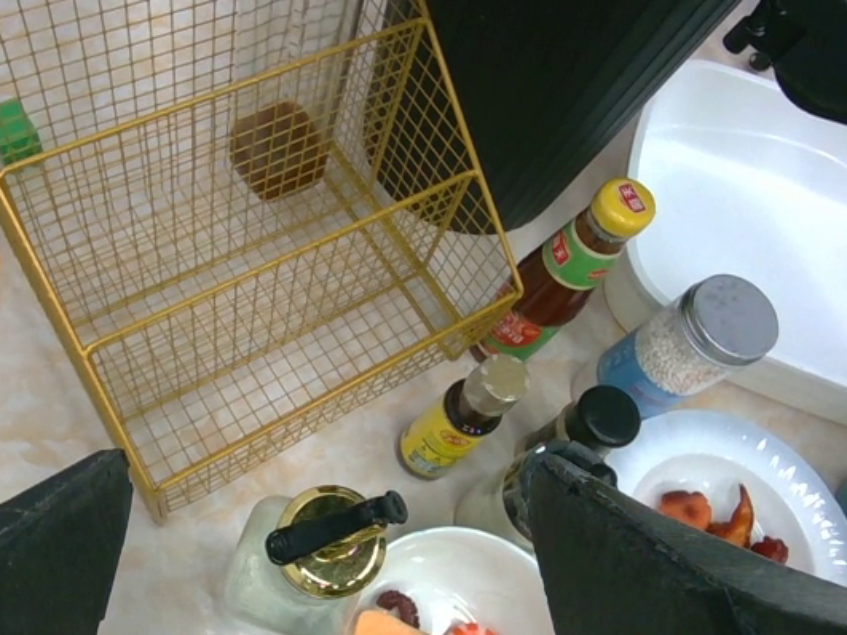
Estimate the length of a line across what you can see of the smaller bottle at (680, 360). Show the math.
Actual span ≈ 5.7 cm
Endpoints: (656, 315), (698, 392)
Span in pixels = √((698 - 656)² + (392 - 315)²) = 88 px
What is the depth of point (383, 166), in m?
0.53
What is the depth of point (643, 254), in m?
0.61
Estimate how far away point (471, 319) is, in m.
0.43
